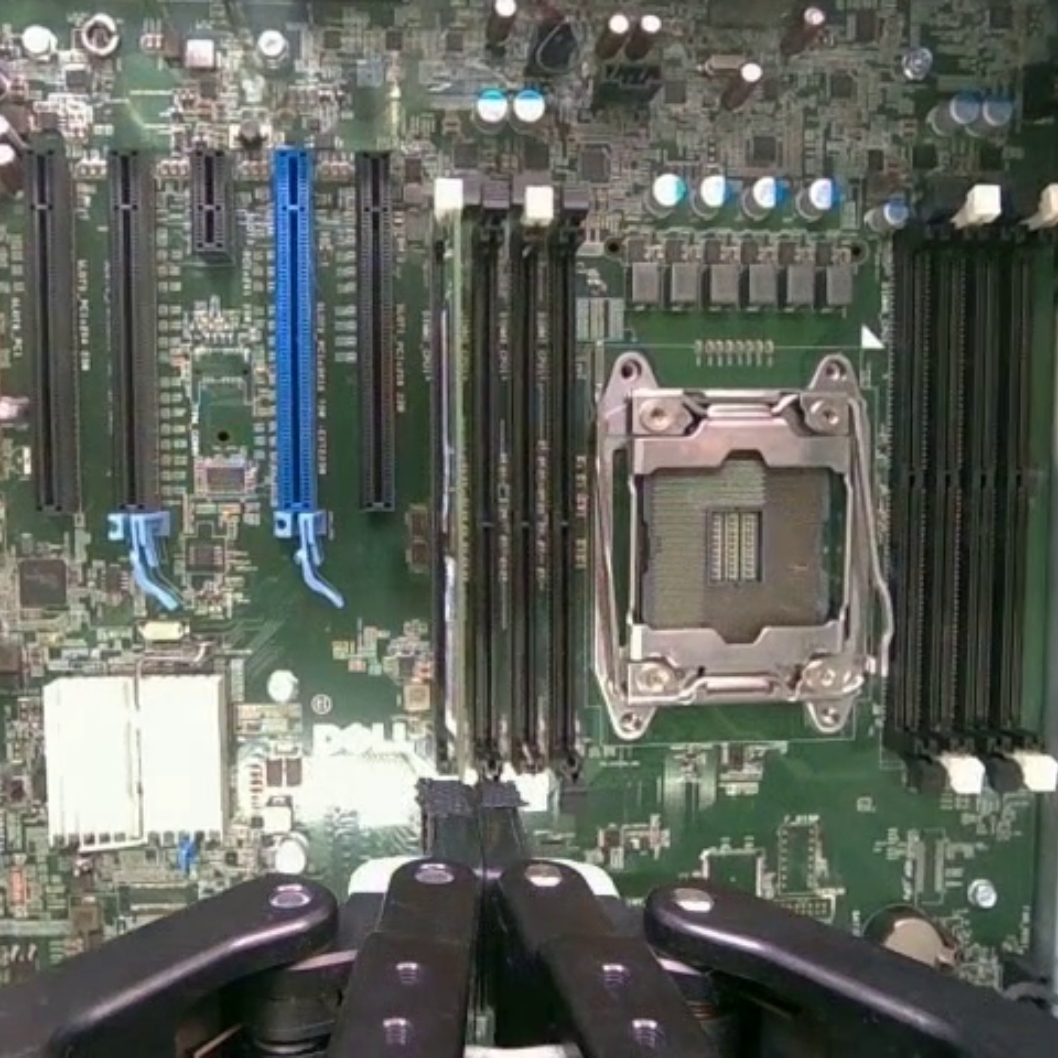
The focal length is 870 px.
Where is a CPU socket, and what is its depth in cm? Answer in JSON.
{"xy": [737, 519], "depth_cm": 23.4}
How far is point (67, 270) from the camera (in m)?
0.221
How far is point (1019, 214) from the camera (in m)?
0.220
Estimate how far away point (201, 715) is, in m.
0.223
